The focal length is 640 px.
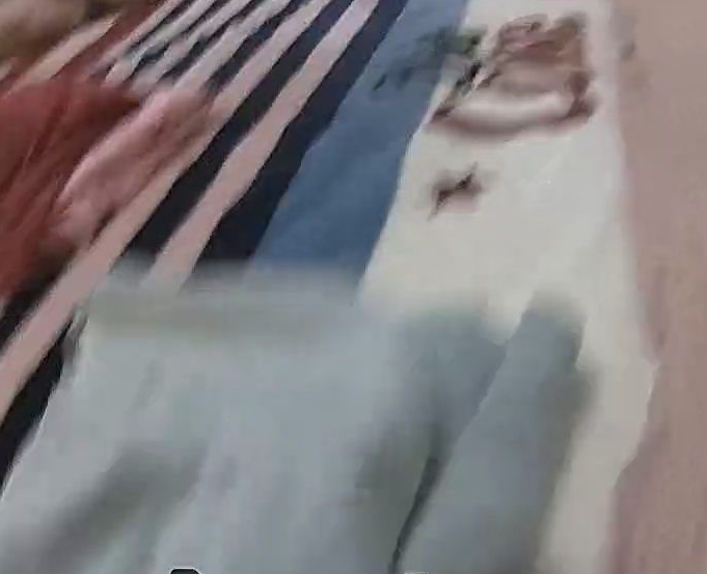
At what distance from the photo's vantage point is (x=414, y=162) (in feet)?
1.199

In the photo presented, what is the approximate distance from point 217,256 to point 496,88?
22.4cm

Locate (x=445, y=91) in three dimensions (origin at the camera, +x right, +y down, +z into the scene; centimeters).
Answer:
(6.5, -13.8, 43.2)

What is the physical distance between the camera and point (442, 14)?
0.581m

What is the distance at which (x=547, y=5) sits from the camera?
21.46 inches

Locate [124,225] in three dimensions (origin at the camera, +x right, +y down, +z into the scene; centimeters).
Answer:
(-14.5, -4.3, 39.3)

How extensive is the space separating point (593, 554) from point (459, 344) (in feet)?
0.279

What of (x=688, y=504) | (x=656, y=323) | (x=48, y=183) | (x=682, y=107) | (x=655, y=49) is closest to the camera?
(x=688, y=504)

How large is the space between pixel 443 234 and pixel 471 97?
0.155 m

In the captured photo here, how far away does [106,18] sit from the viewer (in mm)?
944

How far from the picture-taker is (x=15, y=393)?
0.942ft

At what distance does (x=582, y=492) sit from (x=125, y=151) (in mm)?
368

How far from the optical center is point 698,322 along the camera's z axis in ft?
0.581

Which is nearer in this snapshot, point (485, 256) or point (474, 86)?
point (485, 256)

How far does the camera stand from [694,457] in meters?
0.147

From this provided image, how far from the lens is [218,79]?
1.868 ft

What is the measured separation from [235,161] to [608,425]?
303 mm

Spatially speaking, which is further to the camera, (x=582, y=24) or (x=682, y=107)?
(x=582, y=24)

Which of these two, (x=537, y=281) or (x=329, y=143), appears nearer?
(x=537, y=281)

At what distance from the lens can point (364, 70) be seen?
50.1cm

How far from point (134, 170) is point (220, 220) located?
0.353 ft

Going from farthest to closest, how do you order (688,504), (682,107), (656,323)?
1. (682,107)
2. (656,323)
3. (688,504)

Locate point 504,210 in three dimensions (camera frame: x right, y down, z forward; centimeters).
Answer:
(7.5, -4.0, 31.3)
